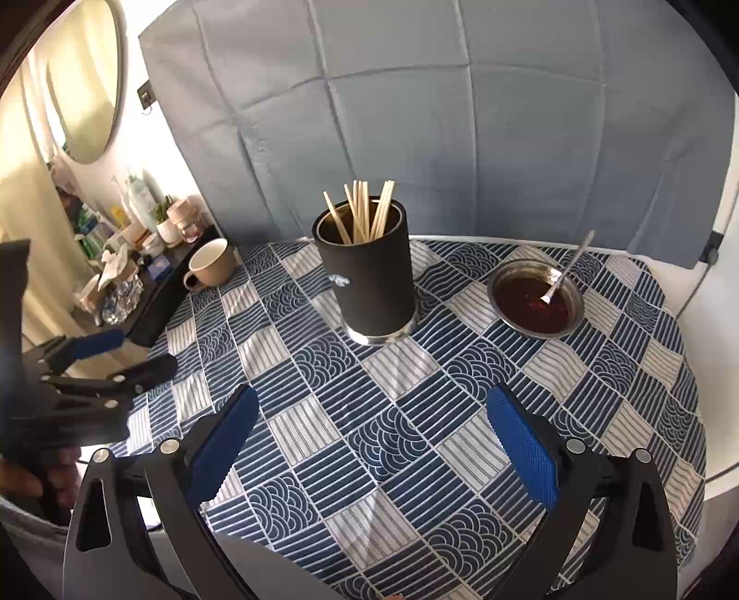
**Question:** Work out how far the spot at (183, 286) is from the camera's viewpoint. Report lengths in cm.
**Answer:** 53.7

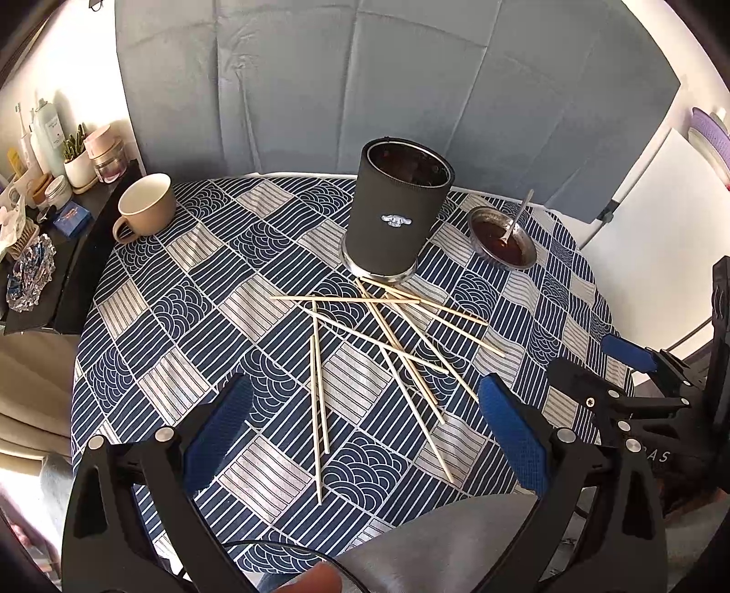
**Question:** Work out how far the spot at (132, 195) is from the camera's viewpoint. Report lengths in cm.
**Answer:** 31.5

